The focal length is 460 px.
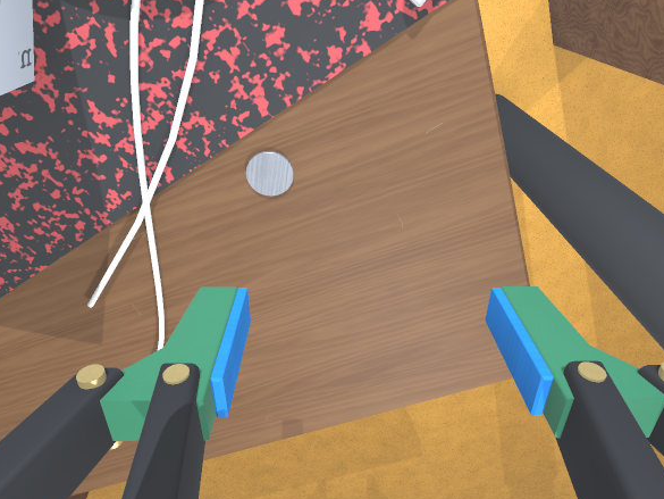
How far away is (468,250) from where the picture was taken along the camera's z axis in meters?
0.248

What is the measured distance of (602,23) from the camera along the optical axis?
0.652 m

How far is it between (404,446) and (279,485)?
17.97 inches

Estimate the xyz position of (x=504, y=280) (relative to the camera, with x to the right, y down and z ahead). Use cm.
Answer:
(9.8, 1.7, 25.9)

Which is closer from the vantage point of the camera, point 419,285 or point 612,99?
point 419,285

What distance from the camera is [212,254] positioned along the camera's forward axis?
24.4 cm

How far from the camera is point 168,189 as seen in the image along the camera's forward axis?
0.732ft

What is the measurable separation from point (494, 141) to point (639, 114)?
35.51 inches

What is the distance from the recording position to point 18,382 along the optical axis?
292 mm

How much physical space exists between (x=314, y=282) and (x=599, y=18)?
664mm

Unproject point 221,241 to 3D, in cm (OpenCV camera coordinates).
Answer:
(-5.8, -0.4, 24.0)

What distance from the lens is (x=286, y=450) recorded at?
1.463m

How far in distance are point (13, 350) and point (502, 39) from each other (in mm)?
864

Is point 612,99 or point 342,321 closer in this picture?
point 342,321

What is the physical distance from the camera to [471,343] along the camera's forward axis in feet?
0.936

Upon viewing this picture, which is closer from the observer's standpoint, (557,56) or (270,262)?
(270,262)

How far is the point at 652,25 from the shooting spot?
1.803 feet
